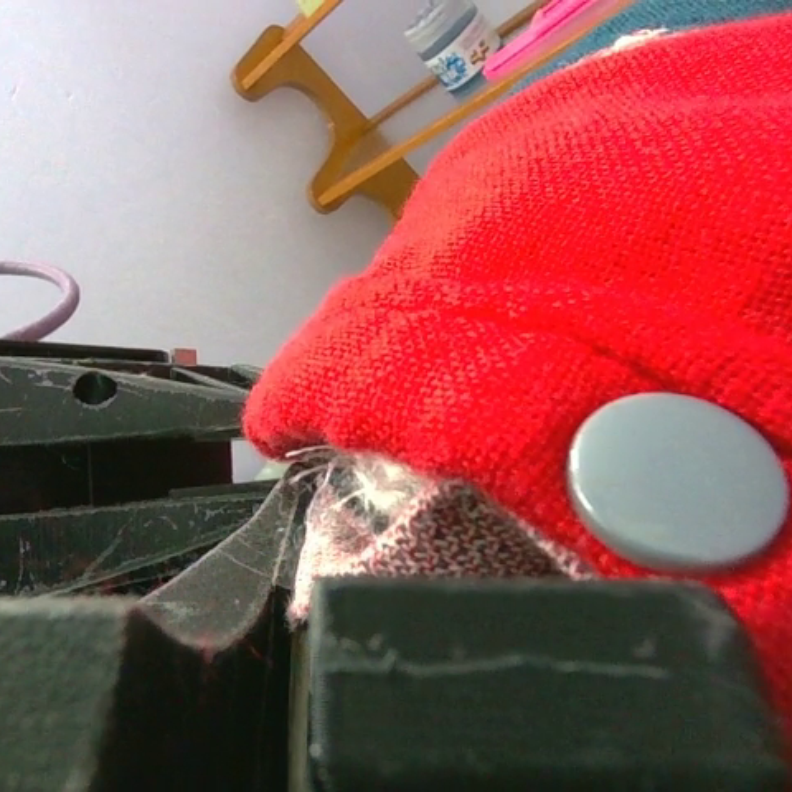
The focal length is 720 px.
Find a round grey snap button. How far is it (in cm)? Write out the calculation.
Pixel: (677, 479)
Opposite edges: (568, 465), (789, 502)
Apparent span = sqrt((789 - 568)^2 + (502 - 465)^2) = 224 px
Physical span: about 2.3 cm
Distance from the camera = focal length * physical span / apparent span = 720 * 2.3 / 224 = 7.4 cm
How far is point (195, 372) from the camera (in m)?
0.21
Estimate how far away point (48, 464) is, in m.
0.17
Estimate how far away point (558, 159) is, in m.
0.10
